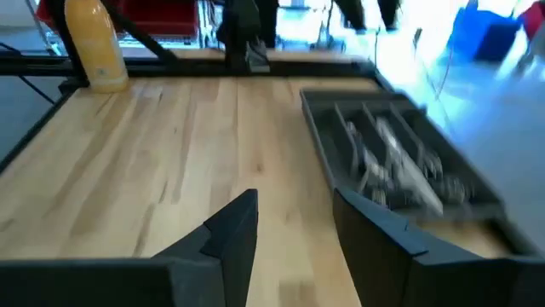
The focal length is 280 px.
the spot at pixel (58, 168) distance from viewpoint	43.4 cm
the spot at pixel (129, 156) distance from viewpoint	46.5 cm
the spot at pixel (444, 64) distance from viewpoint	293.1 cm
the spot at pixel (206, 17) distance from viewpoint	228.6 cm
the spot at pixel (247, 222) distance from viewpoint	7.6 cm
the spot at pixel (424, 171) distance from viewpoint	46.0 cm
